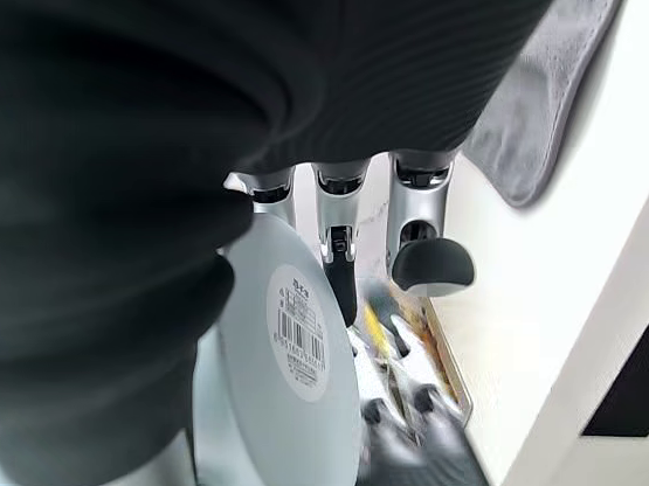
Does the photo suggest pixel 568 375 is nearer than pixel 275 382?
No

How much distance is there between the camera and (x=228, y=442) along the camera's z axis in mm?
77

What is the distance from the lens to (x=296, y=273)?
116 mm

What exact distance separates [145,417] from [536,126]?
38.1cm

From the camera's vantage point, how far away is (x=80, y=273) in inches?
1.87

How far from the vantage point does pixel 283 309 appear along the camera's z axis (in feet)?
0.341

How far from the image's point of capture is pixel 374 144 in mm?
93

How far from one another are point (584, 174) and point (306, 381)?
28.6cm

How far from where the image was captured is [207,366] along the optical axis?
7.8cm

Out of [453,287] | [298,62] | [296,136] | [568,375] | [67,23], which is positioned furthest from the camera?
[568,375]

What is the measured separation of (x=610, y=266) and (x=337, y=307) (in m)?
0.221

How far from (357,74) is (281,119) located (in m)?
0.016

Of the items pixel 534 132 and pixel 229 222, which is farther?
pixel 534 132

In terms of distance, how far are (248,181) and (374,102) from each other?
0.206ft

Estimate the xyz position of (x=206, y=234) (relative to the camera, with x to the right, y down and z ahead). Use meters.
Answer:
(-0.020, -0.001, 0.062)

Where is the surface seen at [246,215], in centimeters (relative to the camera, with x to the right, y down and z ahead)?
(-1.6, -0.5, 7.2)

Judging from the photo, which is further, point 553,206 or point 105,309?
point 553,206

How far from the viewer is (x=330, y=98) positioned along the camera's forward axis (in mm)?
74

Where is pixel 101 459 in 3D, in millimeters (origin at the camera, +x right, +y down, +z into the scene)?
(-40, 38, 61)

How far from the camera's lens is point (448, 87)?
0.257ft

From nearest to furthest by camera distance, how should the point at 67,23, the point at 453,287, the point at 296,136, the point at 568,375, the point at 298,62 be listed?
1. the point at 67,23
2. the point at 298,62
3. the point at 296,136
4. the point at 453,287
5. the point at 568,375

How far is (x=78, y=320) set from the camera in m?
0.050

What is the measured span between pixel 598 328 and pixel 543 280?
5.4 cm
